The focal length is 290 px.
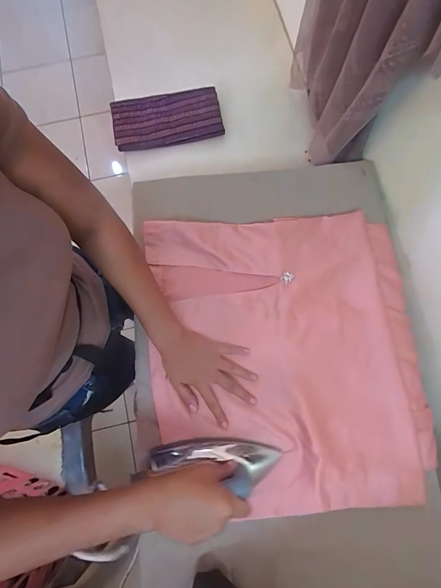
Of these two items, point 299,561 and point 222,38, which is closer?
point 299,561

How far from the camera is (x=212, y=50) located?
3.449 ft

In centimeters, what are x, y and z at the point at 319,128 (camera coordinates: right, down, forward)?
(24.8, -41.7, 72.8)

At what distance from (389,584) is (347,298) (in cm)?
42.1

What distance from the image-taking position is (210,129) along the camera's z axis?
2.372 feet

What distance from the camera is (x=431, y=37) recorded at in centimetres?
33.7

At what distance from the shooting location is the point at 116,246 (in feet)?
1.264

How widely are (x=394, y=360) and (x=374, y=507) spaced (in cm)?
22.5

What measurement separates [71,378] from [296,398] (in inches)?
13.65

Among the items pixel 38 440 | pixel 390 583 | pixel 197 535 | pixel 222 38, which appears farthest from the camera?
pixel 222 38

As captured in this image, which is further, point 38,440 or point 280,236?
point 38,440

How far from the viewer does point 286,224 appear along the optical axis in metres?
0.535

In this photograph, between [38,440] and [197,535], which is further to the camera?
[38,440]

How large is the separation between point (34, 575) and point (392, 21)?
1169 mm

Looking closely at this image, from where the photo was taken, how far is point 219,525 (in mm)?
340

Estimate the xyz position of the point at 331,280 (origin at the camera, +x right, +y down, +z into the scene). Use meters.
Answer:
(0.201, -0.025, 0.525)

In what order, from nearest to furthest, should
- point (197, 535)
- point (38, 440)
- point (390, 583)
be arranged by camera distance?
1. point (197, 535)
2. point (390, 583)
3. point (38, 440)

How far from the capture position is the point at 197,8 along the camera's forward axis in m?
1.034

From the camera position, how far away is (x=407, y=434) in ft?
1.496

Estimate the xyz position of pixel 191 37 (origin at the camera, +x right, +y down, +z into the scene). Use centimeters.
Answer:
(-10.6, -95.3, 107.2)

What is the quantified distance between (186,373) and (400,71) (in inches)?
20.91

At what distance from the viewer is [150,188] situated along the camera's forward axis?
1.873 feet

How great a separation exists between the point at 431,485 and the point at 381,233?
0.417 metres
